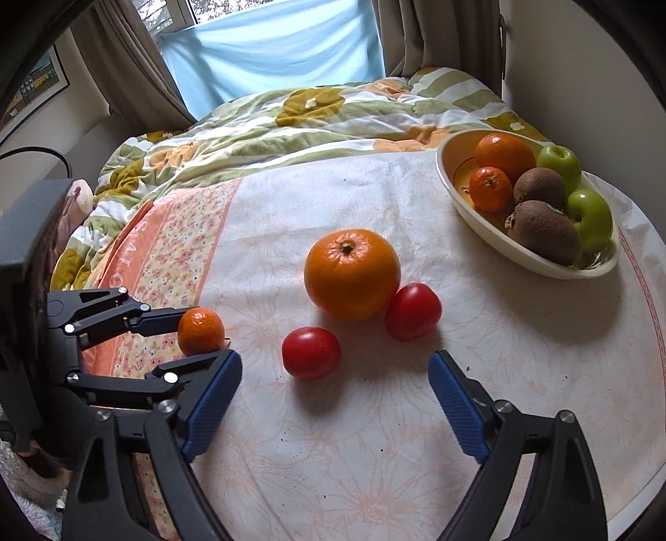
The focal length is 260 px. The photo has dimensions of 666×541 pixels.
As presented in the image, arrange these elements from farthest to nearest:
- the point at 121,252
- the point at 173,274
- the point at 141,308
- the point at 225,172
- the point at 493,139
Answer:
the point at 225,172 → the point at 121,252 → the point at 173,274 → the point at 493,139 → the point at 141,308

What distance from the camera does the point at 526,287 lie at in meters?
0.148

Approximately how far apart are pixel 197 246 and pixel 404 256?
197 mm

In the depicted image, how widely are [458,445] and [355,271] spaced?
11.6 cm

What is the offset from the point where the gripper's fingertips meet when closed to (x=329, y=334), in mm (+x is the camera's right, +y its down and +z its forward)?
(-4, -8, 12)

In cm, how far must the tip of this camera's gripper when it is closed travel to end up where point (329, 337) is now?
1.3

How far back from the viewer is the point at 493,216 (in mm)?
178

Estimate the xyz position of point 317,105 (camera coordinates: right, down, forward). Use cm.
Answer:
(-5.4, -60.0, 70.0)

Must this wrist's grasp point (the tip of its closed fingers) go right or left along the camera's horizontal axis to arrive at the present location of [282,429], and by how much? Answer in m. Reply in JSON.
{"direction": "left", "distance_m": 0.032}

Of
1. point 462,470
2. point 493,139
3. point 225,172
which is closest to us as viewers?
point 462,470

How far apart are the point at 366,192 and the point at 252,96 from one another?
1.048 m

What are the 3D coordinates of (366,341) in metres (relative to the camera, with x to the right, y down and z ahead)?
(0.020, 0.035, 0.154)

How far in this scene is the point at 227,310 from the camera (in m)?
0.185

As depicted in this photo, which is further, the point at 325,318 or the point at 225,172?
the point at 225,172

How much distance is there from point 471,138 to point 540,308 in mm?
186

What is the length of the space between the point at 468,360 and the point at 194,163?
0.944 m

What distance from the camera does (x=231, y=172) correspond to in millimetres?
653

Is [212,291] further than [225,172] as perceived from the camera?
No

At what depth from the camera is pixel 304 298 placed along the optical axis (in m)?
0.179

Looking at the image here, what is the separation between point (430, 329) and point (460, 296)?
0.039 meters

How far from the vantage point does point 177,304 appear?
0.198 metres

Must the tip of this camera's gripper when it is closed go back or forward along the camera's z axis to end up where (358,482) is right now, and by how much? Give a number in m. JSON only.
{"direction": "back", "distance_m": 0.019}

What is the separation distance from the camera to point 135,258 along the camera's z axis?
0.822 feet

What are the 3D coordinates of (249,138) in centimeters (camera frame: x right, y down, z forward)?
(-28.0, -48.7, 72.2)

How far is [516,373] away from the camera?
0.122m

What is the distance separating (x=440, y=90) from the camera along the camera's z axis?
0.703 meters

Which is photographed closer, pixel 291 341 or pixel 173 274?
pixel 291 341
